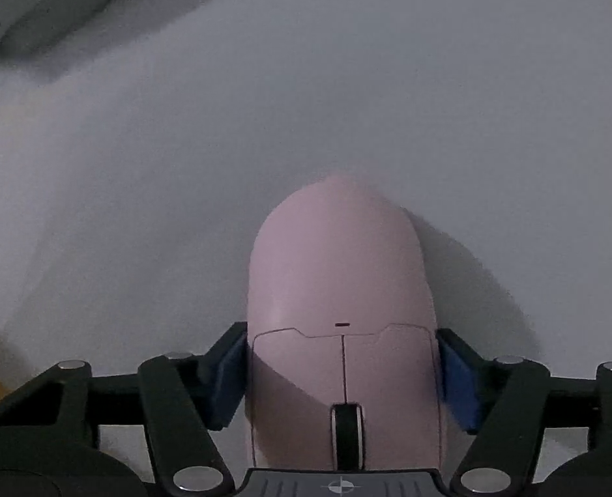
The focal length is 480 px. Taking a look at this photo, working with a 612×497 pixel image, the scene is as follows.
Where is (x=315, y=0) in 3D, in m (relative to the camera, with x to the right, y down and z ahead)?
(0.003, -0.130, 0.234)

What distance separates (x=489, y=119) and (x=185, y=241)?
134 millimetres

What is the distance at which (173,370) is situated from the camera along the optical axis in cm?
9.1

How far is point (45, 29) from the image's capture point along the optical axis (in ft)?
0.89

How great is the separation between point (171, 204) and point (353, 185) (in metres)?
0.09

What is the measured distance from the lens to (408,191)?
18.3cm

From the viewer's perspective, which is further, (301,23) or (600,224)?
(301,23)

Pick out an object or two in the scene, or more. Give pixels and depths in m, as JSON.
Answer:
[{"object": "pink computer mouse", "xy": [339, 298], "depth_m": 0.121}]

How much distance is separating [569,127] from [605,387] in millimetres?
142

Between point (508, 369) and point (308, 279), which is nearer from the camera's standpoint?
point (508, 369)

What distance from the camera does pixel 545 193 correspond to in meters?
0.17

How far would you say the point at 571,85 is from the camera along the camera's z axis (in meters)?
0.19

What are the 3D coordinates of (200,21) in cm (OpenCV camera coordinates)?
(-6.0, -12.3, 24.4)

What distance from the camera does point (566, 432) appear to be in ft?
0.41

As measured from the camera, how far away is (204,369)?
10.1cm

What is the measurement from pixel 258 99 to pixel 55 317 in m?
0.13

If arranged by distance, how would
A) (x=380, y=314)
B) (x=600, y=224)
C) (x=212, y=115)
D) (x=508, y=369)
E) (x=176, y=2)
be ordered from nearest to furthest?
(x=508, y=369) < (x=380, y=314) < (x=600, y=224) < (x=212, y=115) < (x=176, y=2)

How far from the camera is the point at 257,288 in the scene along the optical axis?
0.13 metres
